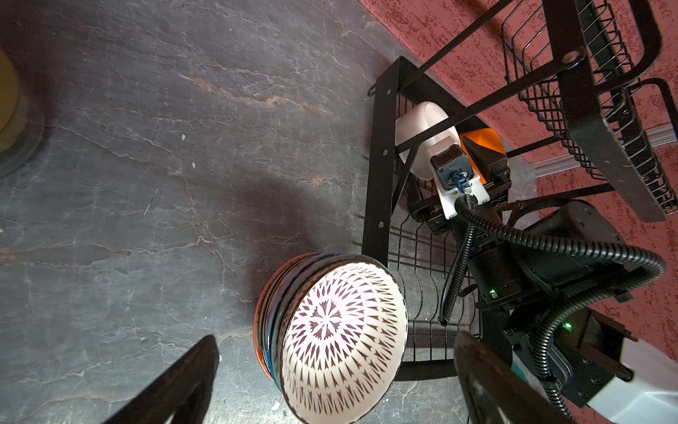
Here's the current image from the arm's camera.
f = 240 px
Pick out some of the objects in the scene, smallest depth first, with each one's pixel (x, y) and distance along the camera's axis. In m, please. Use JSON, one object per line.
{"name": "patterned ceramic bowl", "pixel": [330, 330], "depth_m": 0.220}
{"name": "white plastic container", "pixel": [426, 114], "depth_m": 0.352}

